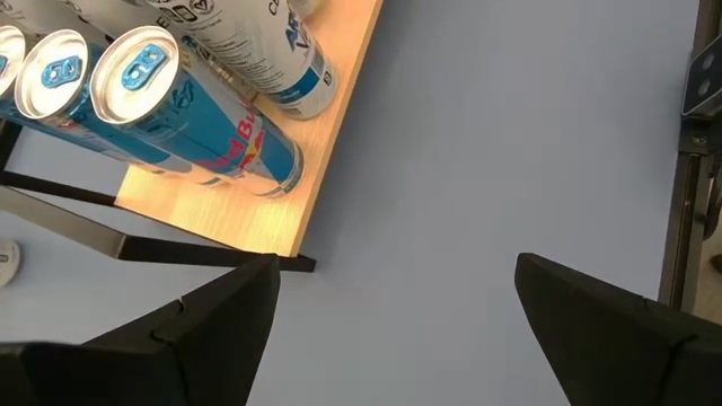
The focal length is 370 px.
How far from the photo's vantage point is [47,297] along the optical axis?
39.1cm

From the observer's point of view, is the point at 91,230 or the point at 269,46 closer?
the point at 91,230

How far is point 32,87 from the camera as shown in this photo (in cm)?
18.5

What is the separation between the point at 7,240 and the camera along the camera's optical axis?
1.344ft

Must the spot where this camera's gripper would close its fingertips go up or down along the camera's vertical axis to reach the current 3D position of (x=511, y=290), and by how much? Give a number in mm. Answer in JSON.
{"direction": "down", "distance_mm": 38}

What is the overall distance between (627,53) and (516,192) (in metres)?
0.133

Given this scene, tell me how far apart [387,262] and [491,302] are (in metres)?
0.080

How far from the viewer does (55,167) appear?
1.385ft

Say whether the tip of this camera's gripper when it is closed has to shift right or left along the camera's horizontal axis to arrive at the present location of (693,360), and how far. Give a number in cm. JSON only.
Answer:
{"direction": "right", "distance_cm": 4.0}

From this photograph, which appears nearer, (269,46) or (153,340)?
(153,340)

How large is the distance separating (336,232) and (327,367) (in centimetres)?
10.3

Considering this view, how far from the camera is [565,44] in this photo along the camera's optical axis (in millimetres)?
282

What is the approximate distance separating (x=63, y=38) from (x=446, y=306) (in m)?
0.273

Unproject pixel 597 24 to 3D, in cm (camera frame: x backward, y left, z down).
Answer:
(-27.9, -18.0, -14.1)

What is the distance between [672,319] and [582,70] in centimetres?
26.6

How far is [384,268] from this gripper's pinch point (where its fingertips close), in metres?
0.174

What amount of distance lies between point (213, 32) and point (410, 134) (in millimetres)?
169

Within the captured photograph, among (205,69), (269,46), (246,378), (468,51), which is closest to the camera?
(246,378)

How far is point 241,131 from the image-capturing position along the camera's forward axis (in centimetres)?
20.4

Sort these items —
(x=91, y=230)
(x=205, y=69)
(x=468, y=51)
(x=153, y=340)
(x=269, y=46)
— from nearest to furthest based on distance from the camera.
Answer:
1. (x=153, y=340)
2. (x=91, y=230)
3. (x=205, y=69)
4. (x=269, y=46)
5. (x=468, y=51)

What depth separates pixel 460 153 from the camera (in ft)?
0.937

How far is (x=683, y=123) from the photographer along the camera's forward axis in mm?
244

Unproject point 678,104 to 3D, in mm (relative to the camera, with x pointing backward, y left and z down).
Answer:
(-249, -217, -70)

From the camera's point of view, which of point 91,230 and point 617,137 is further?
point 617,137

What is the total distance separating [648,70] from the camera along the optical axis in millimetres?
260

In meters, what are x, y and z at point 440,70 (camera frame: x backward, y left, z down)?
(-0.309, -0.065, -0.115)

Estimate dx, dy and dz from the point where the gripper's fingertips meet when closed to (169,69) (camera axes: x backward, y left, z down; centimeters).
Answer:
(-5.1, 9.6, -8.0)
